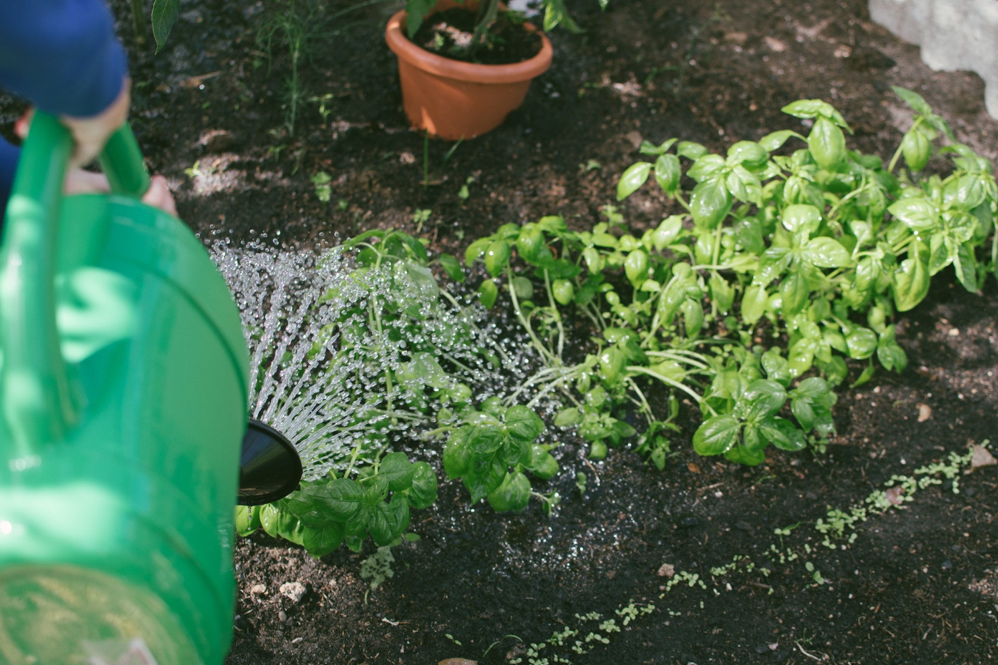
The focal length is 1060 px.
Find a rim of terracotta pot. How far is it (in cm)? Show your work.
Position in the image: (462, 67)
Opposite edges: (388, 45), (544, 71)
Size in the image = sqrt((544 - 388)^2 + (71 - 45)^2) = 158 px
True size: about 17.8 cm
Distance = focal length * true size / size in the image = 1060 * 17.8 / 158 = 119.4 cm
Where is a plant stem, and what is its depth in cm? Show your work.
Position in the image: (527, 324)
Opposite edges: (506, 266), (550, 364)
Size in the image = sqrt((550 - 506)^2 + (364 - 266)^2) = 107 px
True size: about 10.8 cm
Distance = focal length * true size / size in the image = 1060 * 10.8 / 107 = 107.0 cm
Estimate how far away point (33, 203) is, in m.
0.51
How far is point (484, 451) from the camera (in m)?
0.82
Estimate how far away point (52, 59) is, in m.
0.52
